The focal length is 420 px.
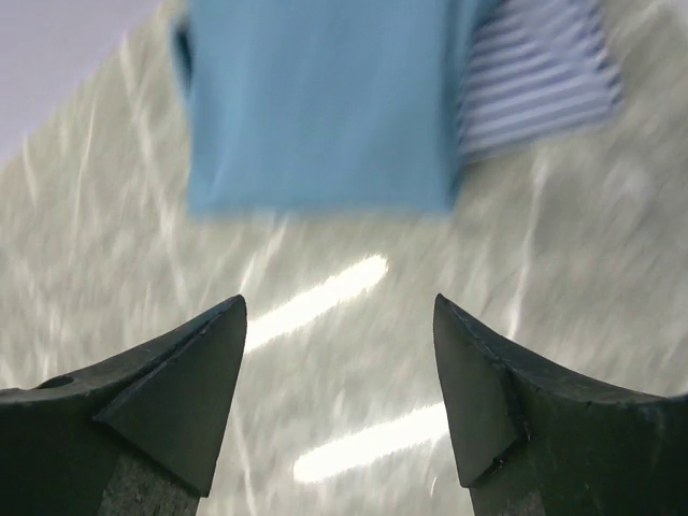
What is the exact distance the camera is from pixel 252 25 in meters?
0.265

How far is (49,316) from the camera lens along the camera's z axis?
412mm

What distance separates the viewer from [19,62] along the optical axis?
0.333 meters

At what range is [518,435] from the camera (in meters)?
0.072

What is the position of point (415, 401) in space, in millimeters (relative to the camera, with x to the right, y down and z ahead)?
(44, 102, 295)

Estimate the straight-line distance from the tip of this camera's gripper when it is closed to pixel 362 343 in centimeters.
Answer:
16.2

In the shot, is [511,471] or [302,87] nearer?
[511,471]

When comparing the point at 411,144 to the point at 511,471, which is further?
the point at 411,144

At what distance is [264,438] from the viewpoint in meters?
0.340

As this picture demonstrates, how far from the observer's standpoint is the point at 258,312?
33.1cm

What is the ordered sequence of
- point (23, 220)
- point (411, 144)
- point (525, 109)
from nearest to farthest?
point (411, 144) < point (525, 109) < point (23, 220)

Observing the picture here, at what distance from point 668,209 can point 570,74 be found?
0.094m

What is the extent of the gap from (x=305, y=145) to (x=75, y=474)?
0.217 metres

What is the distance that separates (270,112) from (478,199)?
14.3cm

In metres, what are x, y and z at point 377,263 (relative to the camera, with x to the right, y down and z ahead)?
(0.017, 0.005, 0.295)

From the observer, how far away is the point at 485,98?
25.2 centimetres

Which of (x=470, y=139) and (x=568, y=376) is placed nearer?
(x=568, y=376)

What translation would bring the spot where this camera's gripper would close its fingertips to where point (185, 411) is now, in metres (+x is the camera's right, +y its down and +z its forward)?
(-0.033, 0.017, -0.052)

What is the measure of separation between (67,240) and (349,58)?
325 millimetres

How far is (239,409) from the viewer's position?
1.133 feet

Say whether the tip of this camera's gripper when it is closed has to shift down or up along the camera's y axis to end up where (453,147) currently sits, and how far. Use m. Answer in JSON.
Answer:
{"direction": "up", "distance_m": 0.077}

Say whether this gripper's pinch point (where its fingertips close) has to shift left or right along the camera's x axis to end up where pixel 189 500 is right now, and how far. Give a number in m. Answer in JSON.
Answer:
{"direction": "left", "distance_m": 0.034}

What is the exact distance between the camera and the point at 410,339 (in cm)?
29.3

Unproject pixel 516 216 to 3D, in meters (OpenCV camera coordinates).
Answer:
(0.102, -0.025, 0.263)

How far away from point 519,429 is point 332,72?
0.730ft

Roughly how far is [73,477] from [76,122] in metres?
0.409

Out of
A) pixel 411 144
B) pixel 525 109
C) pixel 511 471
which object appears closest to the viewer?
pixel 511 471
